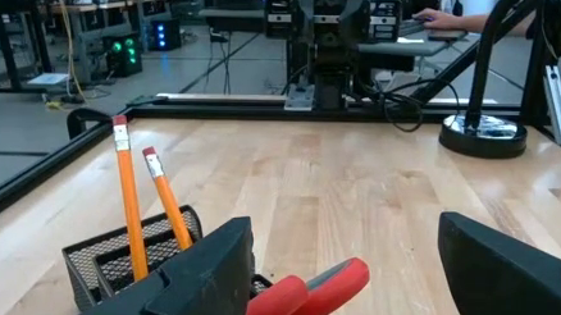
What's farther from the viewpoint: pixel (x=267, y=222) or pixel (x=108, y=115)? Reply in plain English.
Pixel (x=108, y=115) is further away.
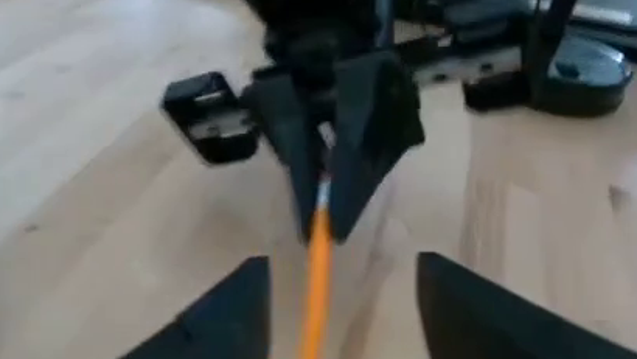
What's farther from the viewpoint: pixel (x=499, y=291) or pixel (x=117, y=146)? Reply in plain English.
Pixel (x=117, y=146) is further away.
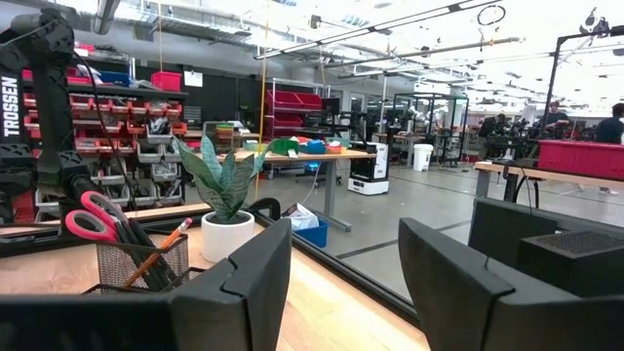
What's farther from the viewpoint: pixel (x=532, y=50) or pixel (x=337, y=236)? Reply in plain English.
Pixel (x=532, y=50) is further away.
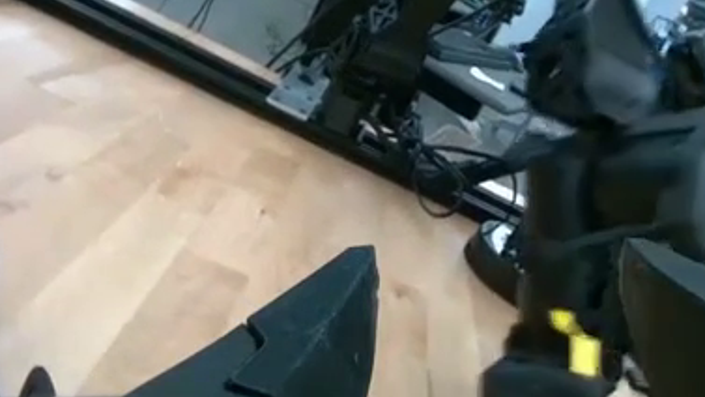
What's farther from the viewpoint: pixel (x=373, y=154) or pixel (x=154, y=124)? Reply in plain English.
Pixel (x=373, y=154) is further away.
